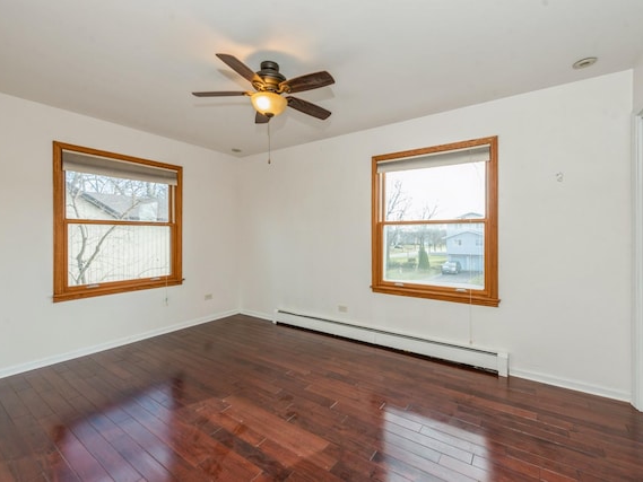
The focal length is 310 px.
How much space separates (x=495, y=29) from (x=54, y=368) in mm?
5025

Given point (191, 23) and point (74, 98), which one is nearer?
point (191, 23)

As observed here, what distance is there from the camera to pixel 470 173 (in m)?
3.34

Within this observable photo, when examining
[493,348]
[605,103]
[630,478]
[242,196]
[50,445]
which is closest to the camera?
[630,478]

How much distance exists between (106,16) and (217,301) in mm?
4035

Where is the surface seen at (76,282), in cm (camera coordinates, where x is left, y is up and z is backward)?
(288, -49, -375)

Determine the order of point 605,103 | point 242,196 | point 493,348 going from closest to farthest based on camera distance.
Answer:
point 605,103, point 493,348, point 242,196

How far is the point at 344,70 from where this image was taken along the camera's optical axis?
8.55ft

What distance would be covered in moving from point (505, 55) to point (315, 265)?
3213mm

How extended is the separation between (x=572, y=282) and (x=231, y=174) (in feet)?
16.1

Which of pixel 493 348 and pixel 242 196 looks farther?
pixel 242 196

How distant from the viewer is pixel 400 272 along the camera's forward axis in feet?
12.7

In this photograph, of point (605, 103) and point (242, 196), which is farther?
point (242, 196)

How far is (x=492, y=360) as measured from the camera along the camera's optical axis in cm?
305

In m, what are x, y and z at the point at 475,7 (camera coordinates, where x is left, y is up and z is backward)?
(-0.94, 1.43, -1.87)

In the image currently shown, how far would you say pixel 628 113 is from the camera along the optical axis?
251 cm

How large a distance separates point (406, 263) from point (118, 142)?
3.95 meters

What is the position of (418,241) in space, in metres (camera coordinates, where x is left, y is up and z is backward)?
(-1.19, 0.00, -3.73)

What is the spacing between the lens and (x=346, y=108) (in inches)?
133

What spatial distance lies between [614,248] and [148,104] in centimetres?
468

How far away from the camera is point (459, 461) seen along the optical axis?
6.21 ft

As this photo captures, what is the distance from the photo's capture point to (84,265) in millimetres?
3820

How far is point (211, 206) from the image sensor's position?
513cm
